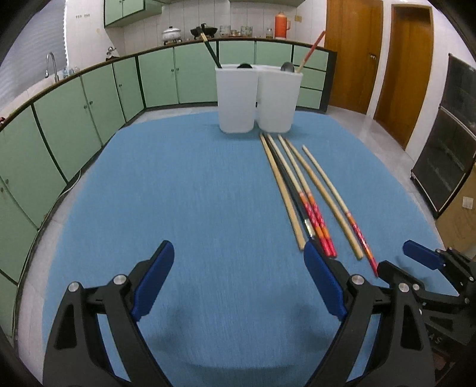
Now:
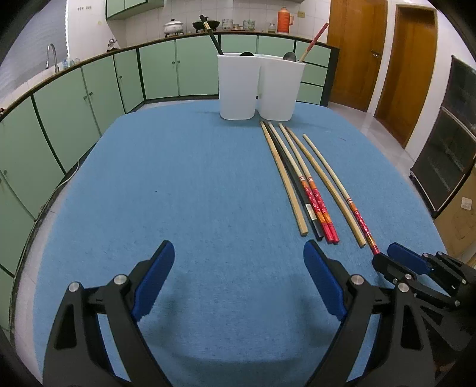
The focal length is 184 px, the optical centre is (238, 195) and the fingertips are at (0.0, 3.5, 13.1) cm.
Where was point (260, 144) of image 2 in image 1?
[260, 158]
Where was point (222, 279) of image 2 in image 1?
[223, 294]
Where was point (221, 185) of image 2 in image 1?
[221, 202]
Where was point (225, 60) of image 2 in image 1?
[223, 74]
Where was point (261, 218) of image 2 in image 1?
[260, 236]
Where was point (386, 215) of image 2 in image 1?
[384, 225]
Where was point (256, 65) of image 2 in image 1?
[254, 78]
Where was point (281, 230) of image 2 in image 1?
[280, 247]
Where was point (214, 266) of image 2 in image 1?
[215, 282]
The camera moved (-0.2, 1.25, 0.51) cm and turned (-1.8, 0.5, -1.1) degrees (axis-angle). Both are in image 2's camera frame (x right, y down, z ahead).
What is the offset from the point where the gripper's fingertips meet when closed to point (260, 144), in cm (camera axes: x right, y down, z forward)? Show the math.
Match in image 1: (260, 158)
Lens distortion: small
Without the rotation = (260, 158) rotated by (1.8, -0.5, 1.1) degrees = (259, 152)
Disparity in y = 152 − 144 = 8 px, too small to triangulate
Estimated depth ≈ 26.4 cm
Right of the camera ≈ 3.2 cm
Down from the camera ≈ -7.6 cm
Offset = (right, down, depth) − fingertips = (3.2, -7.6, 26.4) − (0.0, 3.5, 13.1) = (3.2, -11.1, 13.3) cm
If I closed now, would that point be between the fingertips? no
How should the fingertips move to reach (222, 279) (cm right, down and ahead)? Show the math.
Match in image 1: (223, 294)
Lens distortion: too large to triangulate
Estimated depth ≈ 13.4 cm
Right of the camera ≈ -1.3 cm
Down from the camera ≈ 6.7 cm
Offset = (right, down, depth) − fingertips = (-1.3, 6.7, 13.4) − (0.0, 3.5, 13.1) = (-1.3, 3.2, 0.3) cm
If I closed now, would that point be between the fingertips? no
